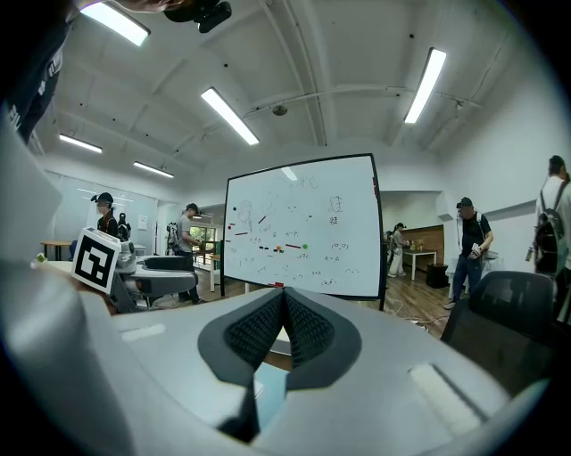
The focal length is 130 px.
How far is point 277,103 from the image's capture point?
1534 millimetres

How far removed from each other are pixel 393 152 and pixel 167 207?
25.412 feet

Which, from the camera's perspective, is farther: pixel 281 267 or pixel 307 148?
pixel 307 148

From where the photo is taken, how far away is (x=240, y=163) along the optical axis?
12.434 ft

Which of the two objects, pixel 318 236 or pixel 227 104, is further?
pixel 227 104

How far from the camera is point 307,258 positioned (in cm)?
84.5

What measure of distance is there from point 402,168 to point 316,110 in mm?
2323

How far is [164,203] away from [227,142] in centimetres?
380.8

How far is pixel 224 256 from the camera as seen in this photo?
1124mm

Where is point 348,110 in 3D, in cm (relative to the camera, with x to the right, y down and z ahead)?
(124.9, -226.6, 209.4)

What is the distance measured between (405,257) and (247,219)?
5.622m

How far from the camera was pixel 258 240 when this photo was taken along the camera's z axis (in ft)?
3.297

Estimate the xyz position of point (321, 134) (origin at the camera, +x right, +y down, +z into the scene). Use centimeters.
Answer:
(81.5, -205.8, 271.0)

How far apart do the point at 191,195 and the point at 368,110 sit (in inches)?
233.14

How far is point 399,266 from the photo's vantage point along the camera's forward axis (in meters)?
3.185

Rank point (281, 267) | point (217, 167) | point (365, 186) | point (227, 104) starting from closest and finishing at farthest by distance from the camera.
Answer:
1. point (365, 186)
2. point (281, 267)
3. point (227, 104)
4. point (217, 167)

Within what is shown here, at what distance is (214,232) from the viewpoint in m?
5.188

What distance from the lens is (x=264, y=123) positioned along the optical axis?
2.651m

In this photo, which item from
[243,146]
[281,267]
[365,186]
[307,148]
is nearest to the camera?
[365,186]

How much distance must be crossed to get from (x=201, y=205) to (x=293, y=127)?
3.781m

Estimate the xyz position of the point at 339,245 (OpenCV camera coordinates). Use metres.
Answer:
(0.323, 0.131, 0.779)

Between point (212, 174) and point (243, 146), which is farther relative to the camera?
point (212, 174)

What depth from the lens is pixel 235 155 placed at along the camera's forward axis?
390.8 cm
